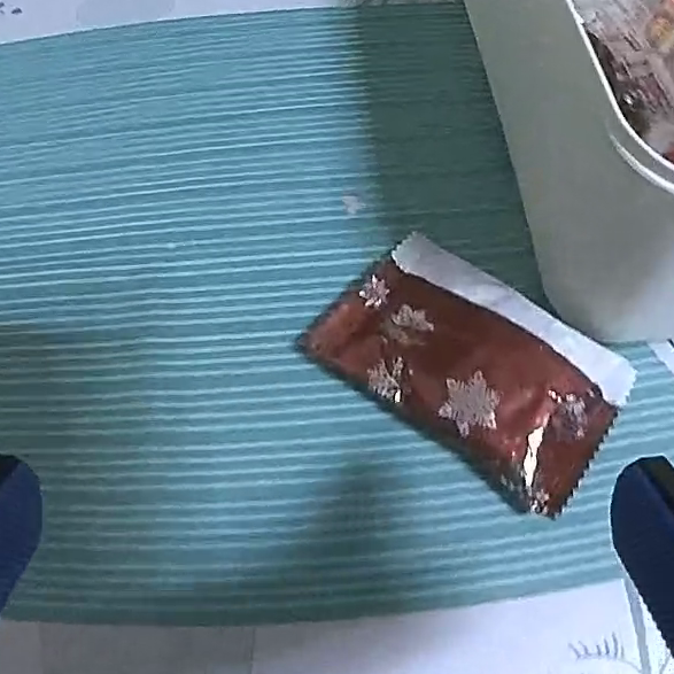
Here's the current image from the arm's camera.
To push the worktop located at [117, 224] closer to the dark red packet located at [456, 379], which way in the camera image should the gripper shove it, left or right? Right.
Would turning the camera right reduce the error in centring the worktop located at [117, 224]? No.
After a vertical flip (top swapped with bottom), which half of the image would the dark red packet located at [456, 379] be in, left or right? Right.
